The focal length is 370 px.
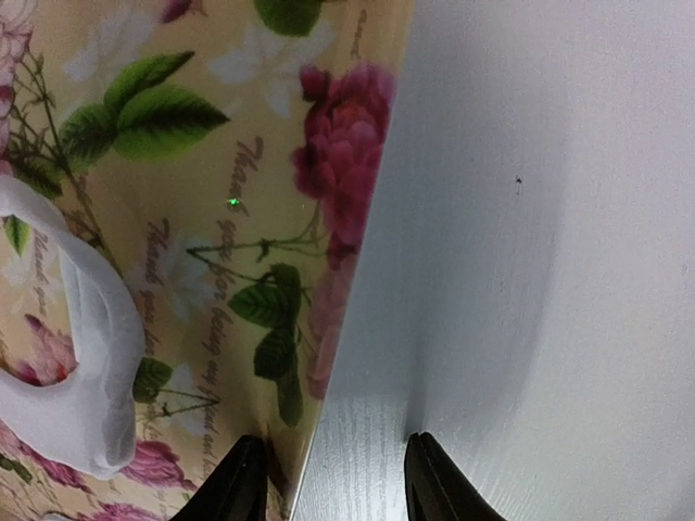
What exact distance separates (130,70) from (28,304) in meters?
0.067

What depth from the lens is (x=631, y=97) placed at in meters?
0.064

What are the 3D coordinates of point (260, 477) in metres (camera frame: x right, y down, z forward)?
(-0.021, 0.057, 0.087)

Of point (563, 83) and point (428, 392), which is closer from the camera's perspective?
point (563, 83)

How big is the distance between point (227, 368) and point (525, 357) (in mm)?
73

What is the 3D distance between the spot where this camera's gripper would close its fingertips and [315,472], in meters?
0.016

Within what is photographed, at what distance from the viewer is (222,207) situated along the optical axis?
0.069m

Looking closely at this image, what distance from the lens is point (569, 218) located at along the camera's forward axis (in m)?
0.075

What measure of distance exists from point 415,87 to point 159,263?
2.48 inches

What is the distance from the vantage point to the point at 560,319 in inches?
3.27

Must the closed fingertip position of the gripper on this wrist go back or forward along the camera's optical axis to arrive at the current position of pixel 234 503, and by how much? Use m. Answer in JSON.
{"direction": "back", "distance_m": 0.027}

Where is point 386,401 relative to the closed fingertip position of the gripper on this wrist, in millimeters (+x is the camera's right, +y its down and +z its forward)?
(9, -16, -4)

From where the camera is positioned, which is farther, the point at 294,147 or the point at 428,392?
the point at 428,392

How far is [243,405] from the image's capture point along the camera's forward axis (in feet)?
0.274

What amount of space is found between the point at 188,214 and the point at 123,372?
1.76 inches

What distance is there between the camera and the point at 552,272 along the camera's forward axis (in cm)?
7.9

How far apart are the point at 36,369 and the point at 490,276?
0.127 metres

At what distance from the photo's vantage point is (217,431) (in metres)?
0.087

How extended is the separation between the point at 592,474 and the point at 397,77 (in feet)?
0.496

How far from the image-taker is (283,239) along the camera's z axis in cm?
7.1

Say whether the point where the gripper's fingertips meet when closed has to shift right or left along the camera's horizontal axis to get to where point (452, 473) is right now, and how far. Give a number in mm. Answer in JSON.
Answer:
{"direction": "right", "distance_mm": 22}

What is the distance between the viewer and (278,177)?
0.221 feet

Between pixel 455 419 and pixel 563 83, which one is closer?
pixel 563 83

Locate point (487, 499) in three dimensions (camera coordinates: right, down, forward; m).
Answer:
(0.052, 0.084, 0.106)

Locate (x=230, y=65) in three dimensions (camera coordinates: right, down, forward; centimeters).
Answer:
(-2.0, -3.6, 6.0)
